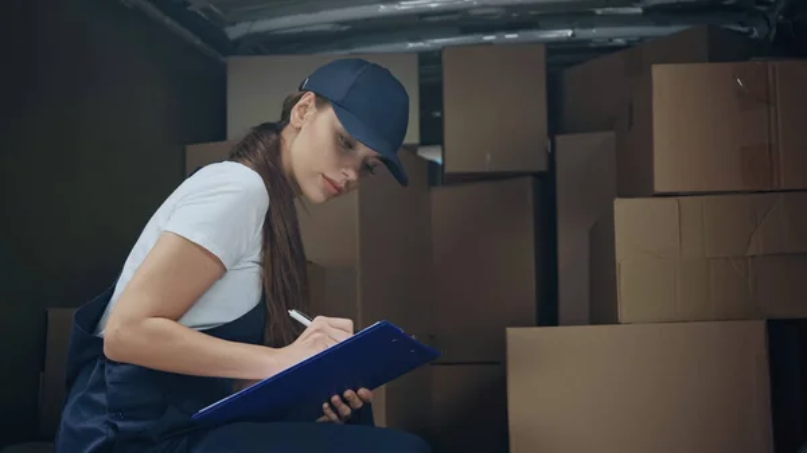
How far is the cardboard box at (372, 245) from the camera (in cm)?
169.7
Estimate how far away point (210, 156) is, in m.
1.900
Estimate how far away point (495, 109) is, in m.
1.896
